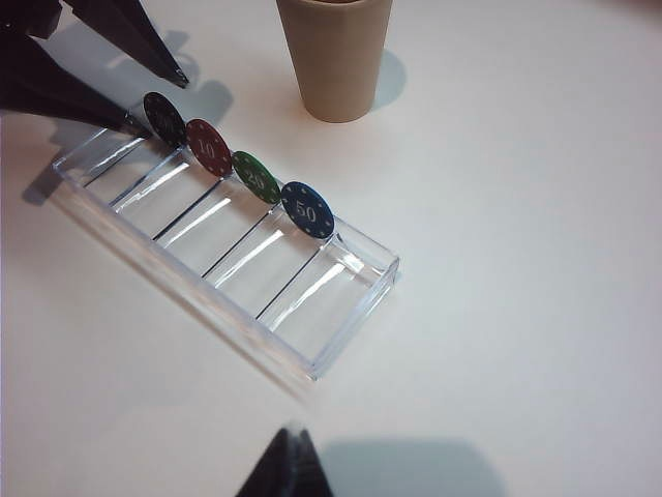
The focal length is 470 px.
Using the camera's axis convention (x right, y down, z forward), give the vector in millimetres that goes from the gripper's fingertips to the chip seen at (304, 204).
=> (-9, -61, 169)
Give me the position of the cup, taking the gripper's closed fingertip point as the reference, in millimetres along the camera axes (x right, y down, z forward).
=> (8, -156, 170)
